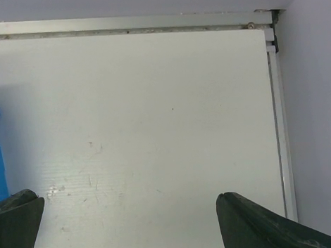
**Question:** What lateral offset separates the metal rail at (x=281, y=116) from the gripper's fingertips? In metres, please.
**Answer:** right: 0.230

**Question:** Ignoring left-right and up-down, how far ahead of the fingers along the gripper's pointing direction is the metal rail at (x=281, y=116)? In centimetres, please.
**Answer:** 26.8

